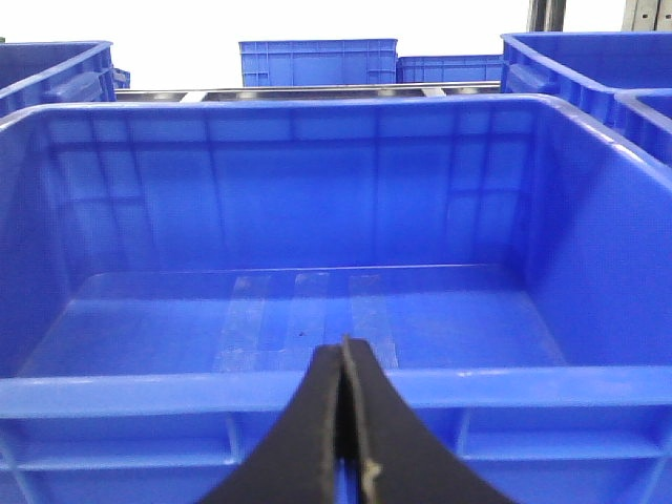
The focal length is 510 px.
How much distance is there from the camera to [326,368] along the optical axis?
0.325ft

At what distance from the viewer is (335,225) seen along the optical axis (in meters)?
0.440

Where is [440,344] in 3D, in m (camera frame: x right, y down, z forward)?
(0.073, 0.076, 0.377)

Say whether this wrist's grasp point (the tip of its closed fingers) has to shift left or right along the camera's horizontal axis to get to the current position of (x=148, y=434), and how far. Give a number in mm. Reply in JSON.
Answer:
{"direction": "left", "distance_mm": 62}

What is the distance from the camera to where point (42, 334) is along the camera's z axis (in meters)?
0.391

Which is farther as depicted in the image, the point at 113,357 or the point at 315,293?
the point at 315,293

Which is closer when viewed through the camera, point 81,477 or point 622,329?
point 81,477

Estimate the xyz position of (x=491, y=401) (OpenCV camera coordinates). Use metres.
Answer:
(0.044, 0.047, 0.150)

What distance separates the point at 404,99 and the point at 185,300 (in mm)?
241

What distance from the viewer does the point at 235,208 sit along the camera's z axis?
43.2 cm

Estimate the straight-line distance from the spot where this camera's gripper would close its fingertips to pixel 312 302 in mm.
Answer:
305

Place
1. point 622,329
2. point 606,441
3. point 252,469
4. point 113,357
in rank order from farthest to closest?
1. point 113,357
2. point 622,329
3. point 606,441
4. point 252,469

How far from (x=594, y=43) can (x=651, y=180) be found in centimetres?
46.3

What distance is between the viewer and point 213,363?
1.199ft

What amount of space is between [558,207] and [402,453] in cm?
33.7

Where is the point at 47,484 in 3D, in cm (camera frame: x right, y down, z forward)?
(-10.1, 8.4, 17.8)

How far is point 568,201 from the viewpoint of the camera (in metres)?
0.355

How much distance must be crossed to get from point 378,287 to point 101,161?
247 millimetres

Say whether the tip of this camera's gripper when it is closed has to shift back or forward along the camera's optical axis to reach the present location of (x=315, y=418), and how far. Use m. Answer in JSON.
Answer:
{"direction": "back", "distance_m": 0.035}

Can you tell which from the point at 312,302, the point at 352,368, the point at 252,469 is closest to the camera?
the point at 252,469

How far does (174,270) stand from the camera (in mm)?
460

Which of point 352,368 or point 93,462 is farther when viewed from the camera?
point 93,462

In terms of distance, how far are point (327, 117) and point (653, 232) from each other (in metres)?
0.233

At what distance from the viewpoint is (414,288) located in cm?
43.4

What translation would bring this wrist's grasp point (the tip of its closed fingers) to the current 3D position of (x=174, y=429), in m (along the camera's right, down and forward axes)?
(-0.054, 0.029, 0.049)

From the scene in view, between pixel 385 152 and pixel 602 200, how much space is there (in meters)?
0.162

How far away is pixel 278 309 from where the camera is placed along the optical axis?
41.5 cm
